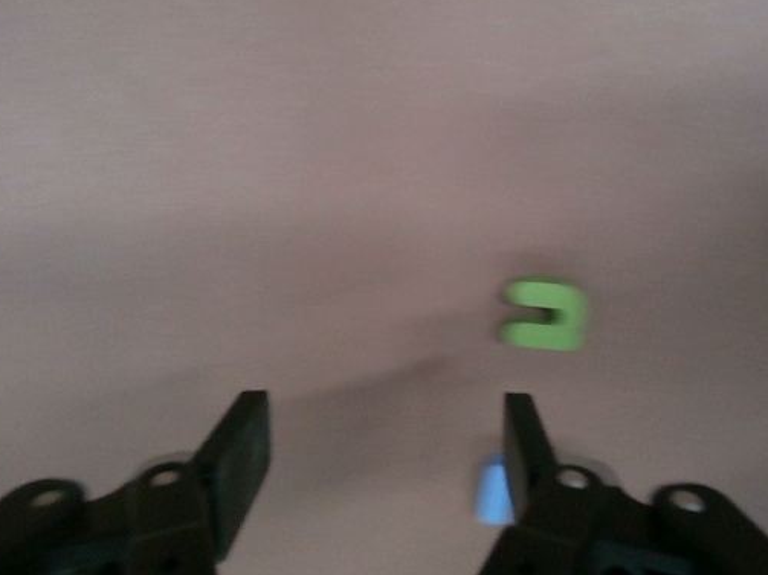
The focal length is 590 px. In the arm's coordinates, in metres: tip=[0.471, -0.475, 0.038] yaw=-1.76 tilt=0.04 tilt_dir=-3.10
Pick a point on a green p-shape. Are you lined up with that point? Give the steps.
Green p-shape: pixel (561, 301)
Spot straight below the gripper: (391, 375)
Offset right in the picture ~ 0.058 m
Offset up in the picture ~ 0.029 m
Picture right, in the arm's axes = (cos(yaw), sin(yaw)) = (cos(-1.76), sin(-1.76)) = (-0.188, -0.982)
Picture up, in the arm's axes = (-sin(yaw), cos(yaw)) = (0.982, -0.188)
Move = offset right * picture right + offset up * picture up = 0.058 * (-0.188, -0.982) + 0.029 * (0.982, -0.188) = (0.018, -0.062) m
Target = tip + move = (0.471, -0.475) + (0.018, -0.062) = (0.489, -0.537) m
Length of the move = sqrt(0.018**2 + (-0.062)**2) = 0.065 m
Lined up (within 0.02 m)? 0.065 >= 0.02, so no
